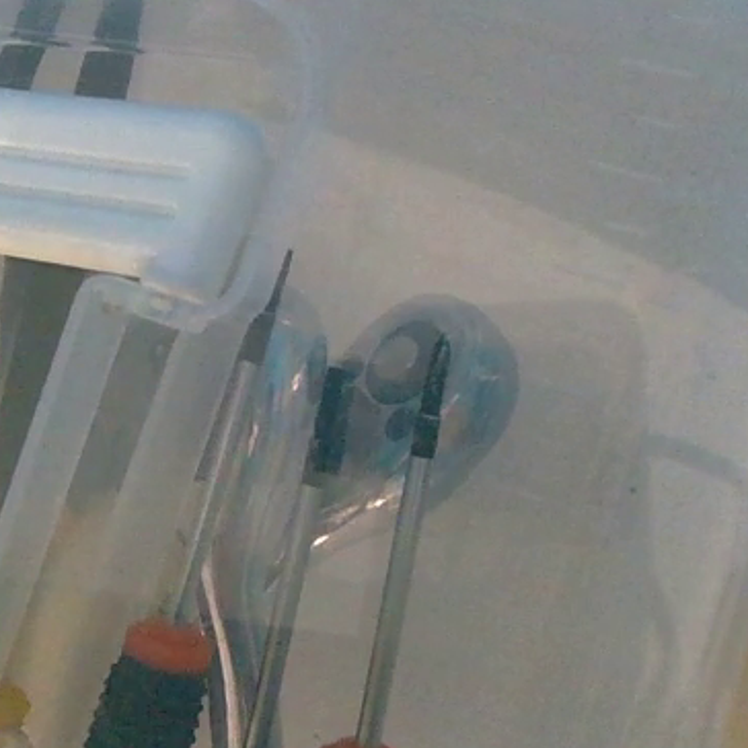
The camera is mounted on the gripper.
[request] what correction lines the end effector up with the tool kit case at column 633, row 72? horizontal and vertical
[m]
[reply] 0.078 right; 0.042 up
[request] Project the fingertip-to-tool kit case vector onto the approach axis: how long is it (m)? Digits only.
[reply] 0.132
